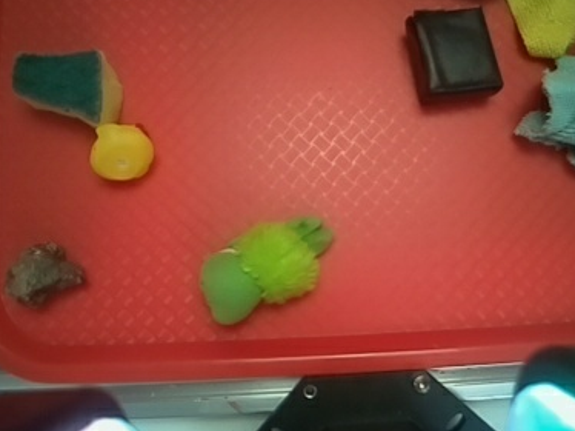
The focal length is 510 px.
measured depth of the surface at [266, 126]: 28.5 centimetres
more remote of the surface at [418, 360] and the surface at [29, 173]: The surface at [29, 173]
camera depth of the surface at [303, 280]: 25.8 centimetres
the surface at [229, 188] z distance from camera: 28.2 centimetres
the surface at [569, 288] z distance from camera: 26.2 centimetres
camera depth of the surface at [354, 220]: 27.5 centimetres
